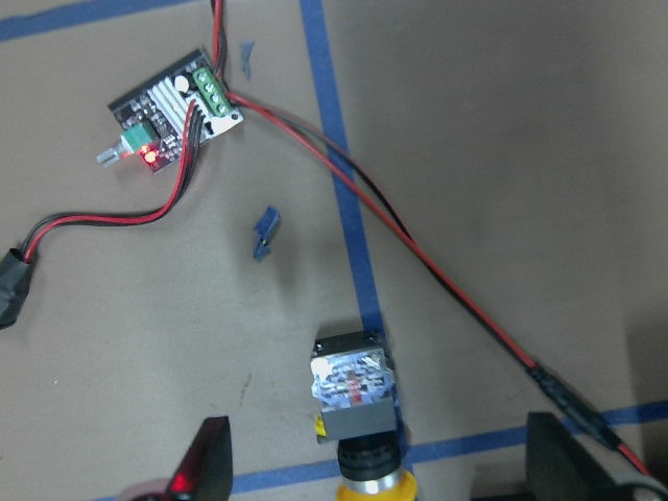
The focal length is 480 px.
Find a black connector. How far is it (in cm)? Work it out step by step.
Pixel: (15, 271)
Edges: (17, 249), (17, 317)
Span in the image = 317 - 249 = 68 px
Actual span: about 3.4 cm
Distance from the camera = focal length * actual span / span in the image = 480 * 3.4 / 68 = 24.0 cm
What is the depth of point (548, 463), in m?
0.129
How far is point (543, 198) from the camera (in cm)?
23.0
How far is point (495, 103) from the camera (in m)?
0.224
